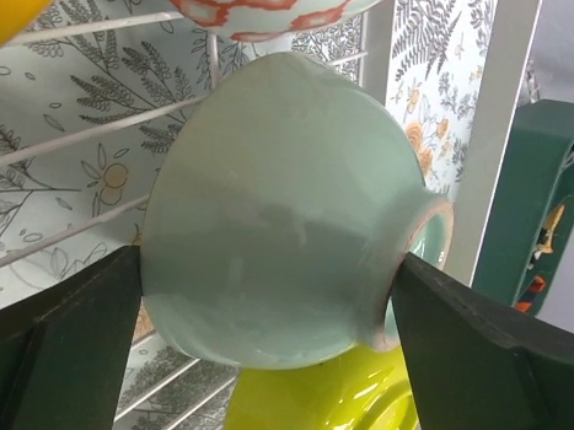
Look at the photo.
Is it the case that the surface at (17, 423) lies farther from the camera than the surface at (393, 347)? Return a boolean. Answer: false
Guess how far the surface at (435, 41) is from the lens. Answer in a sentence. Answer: I'd estimate 13.7 inches.
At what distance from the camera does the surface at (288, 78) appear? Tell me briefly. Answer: Estimated at 5.5 inches.
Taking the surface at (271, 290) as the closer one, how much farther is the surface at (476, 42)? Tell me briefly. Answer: Around 11.0 inches, I think.
